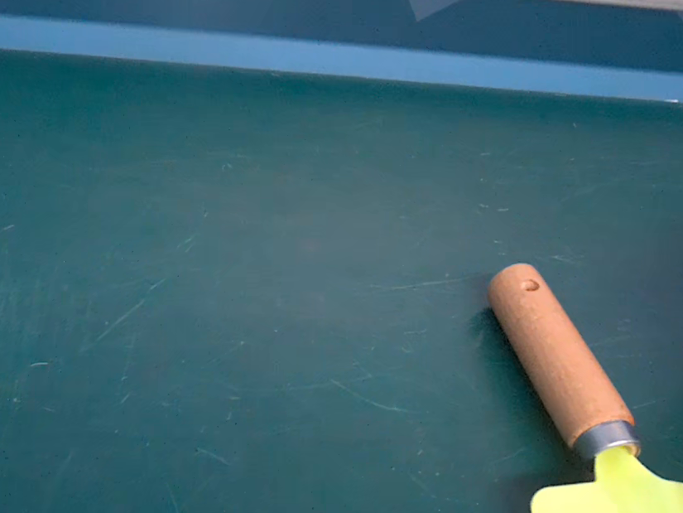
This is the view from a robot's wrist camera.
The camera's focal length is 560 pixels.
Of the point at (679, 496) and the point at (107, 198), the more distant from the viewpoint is the point at (107, 198).
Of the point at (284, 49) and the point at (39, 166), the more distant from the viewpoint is the point at (284, 49).
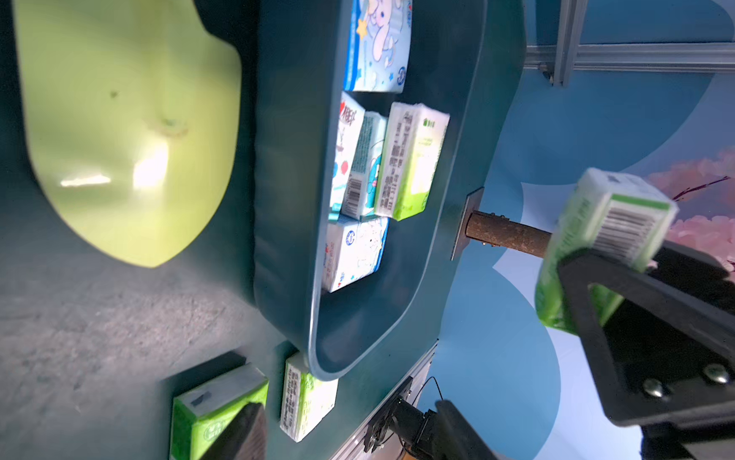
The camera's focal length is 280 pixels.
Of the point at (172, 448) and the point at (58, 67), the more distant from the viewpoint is the point at (172, 448).
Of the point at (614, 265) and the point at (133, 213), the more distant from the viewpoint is the point at (614, 265).
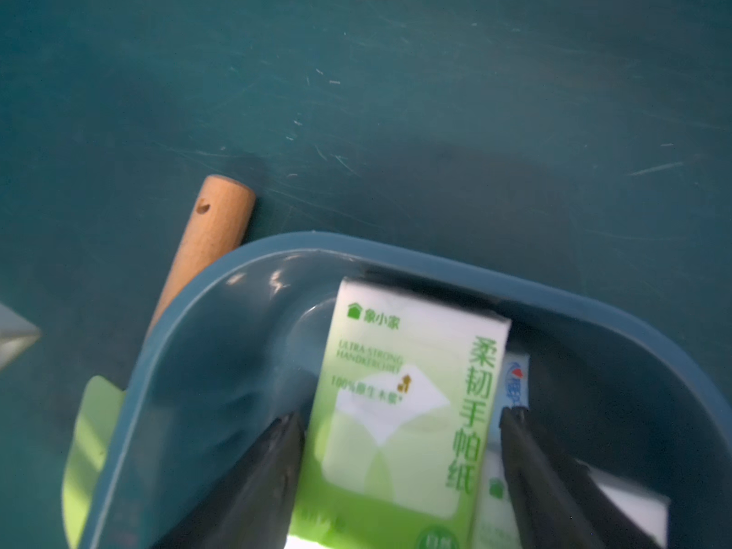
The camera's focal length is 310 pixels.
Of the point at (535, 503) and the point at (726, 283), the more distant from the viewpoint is the point at (726, 283).
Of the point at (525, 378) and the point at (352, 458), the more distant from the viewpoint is the point at (525, 378).
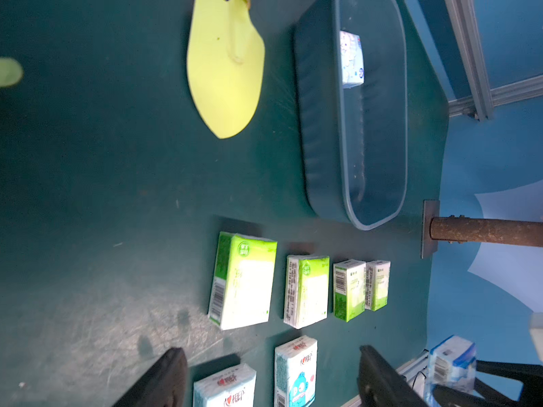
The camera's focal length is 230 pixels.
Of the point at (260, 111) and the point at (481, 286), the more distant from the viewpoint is the point at (481, 286).
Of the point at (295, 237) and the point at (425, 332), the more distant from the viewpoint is the point at (425, 332).
